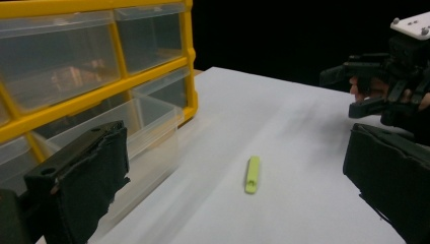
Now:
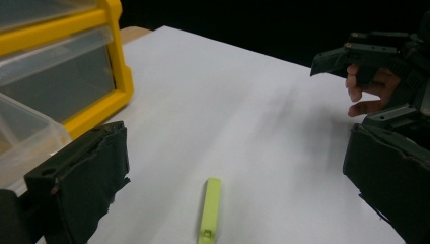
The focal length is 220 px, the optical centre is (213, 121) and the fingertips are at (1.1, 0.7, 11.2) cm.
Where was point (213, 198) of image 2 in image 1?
[254, 165]
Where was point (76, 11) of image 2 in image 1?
[172, 59]
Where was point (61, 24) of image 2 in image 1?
[165, 67]
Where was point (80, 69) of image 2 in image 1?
[165, 94]
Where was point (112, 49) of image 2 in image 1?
[187, 80]
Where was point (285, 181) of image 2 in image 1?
[305, 160]
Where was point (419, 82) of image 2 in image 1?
[393, 83]
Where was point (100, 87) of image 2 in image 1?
[177, 105]
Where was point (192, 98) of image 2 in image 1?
[237, 112]
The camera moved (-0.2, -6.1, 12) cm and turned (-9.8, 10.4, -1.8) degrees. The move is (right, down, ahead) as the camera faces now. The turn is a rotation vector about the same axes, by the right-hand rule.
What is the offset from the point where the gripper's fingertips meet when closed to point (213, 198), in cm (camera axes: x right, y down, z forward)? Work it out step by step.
In image 1: (254, 165)
Lens distortion: small
Corrected for the turn = (254, 165) rotated by (9.8, -10.4, 1.8) degrees = (212, 127)
Disparity in y = 127 - 198 = -71 px
Pixels from centre = 127 - 121 = 6 px
Depth = (focal length · move down - pixels from centre · move ahead) / disparity = (220 · (-6.1) - 6 · 12) / (-71) = (-1342 - 72) / (-71) = -1414 / (-71) = 19.9 cm
Right of the camera = (x - centre x) · depth / focal length = (213 - 213) · 19.9 / 220 = 0.0 cm
Down from the camera = (y - centre y) · depth / focal length = (198 - 121) · 19.9 / 220 = 7.0 cm
From the fingertips = (right, down, depth) - fingertips = (0.0, 7.0, 19.9) - (1.1, 0.7, 11.2) = (-1.1, 6.3, 8.7) cm
Between the fingers? no
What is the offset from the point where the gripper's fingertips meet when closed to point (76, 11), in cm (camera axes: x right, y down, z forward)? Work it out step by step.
In image 1: (172, 59)
Lens distortion: small
Corrected for the turn = (172, 59) rotated by (9.8, -10.4, 1.8) degrees = (127, 9)
Disparity in x = 127 - 76 = 51 px
Pixels from centre = 127 - 213 = -86 px
Depth = (focal length · move right - pixels from centre · move ahead) / disparity = (220 · (-0.2) - (-86) · 12) / 51 = (-44 - (-1032)) / 51 = 988 / 51 = 19.4 cm
Right of the camera ≈ -12.3 cm
Down from the camera ≈ -9.8 cm
From the fingertips = (right, down, depth) - fingertips = (-12.3, -9.8, 19.4) - (1.1, 0.7, 11.2) = (-13.4, -10.5, 8.2) cm
Between the fingers? no
